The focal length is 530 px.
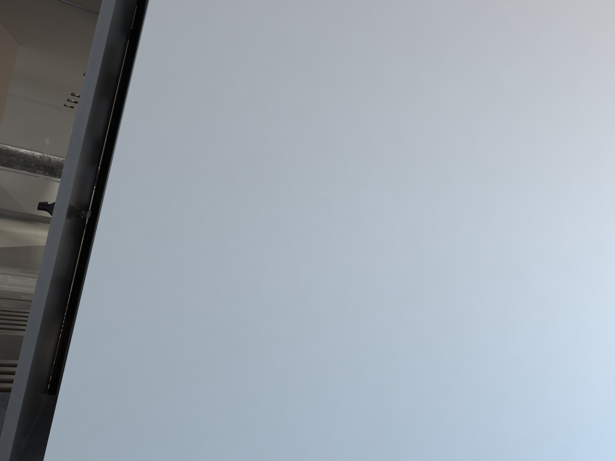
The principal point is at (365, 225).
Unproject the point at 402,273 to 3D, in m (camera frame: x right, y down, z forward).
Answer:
(0.12, 0.15, 1.69)

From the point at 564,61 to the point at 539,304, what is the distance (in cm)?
88

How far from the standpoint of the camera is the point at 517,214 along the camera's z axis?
6.10ft

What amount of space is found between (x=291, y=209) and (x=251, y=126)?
258 millimetres

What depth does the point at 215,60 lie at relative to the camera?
4.64ft

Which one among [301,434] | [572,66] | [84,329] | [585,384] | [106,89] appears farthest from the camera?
[106,89]

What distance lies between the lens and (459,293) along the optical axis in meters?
1.78

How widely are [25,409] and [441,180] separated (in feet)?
5.58

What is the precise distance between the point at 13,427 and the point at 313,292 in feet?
3.82

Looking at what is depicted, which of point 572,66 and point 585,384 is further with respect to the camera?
point 585,384

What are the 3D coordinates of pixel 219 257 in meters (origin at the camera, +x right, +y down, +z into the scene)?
(-0.40, 0.09, 1.45)

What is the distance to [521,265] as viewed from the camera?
6.17 ft

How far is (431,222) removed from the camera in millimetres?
1718

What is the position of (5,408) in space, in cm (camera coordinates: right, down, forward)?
(-163, 83, 239)

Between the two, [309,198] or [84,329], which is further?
[309,198]

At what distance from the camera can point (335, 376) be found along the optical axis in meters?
1.61

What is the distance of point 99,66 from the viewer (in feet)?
5.99

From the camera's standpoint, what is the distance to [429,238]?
172 centimetres

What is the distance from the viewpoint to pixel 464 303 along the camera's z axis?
1.79 m

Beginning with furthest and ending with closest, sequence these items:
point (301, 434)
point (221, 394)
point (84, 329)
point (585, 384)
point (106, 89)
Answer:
1. point (106, 89)
2. point (585, 384)
3. point (301, 434)
4. point (221, 394)
5. point (84, 329)

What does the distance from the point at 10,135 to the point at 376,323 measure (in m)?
12.4

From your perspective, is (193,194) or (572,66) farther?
(572,66)

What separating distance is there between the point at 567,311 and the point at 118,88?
2378mm
